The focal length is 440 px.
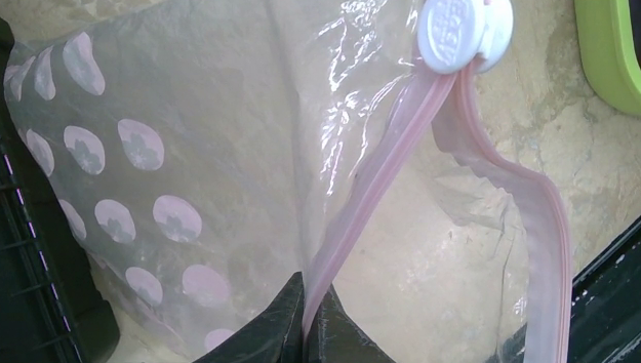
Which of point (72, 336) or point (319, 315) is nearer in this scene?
point (319, 315)

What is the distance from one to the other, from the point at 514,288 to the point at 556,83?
7.01 inches

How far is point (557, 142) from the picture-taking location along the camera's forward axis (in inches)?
14.64

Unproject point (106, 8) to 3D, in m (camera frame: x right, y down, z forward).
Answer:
(-0.165, -0.133, 0.354)

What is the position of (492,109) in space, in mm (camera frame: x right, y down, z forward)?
(144, -60, 369)

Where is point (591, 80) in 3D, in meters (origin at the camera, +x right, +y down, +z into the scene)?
(0.223, -0.083, 0.359)

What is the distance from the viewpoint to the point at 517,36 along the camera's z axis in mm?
371

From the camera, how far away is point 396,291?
14.29 inches

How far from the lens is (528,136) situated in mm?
370

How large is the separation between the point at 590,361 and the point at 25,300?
42.2 cm

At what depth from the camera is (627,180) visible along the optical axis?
37.5 centimetres

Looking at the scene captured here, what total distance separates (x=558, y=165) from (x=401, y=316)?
0.19 m

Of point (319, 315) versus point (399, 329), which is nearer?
point (319, 315)

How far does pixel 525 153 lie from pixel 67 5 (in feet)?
1.26

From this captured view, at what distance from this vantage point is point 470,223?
1.205ft

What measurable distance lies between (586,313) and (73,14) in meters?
0.48

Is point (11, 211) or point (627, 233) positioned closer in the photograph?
point (11, 211)

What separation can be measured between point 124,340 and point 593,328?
394 mm

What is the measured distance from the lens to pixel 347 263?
0.36 metres

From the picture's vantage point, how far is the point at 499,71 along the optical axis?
37.0 cm

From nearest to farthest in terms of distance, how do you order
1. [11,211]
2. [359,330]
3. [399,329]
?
[359,330] → [11,211] → [399,329]

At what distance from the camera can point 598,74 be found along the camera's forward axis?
34.3cm

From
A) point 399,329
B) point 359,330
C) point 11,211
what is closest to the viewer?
point 359,330
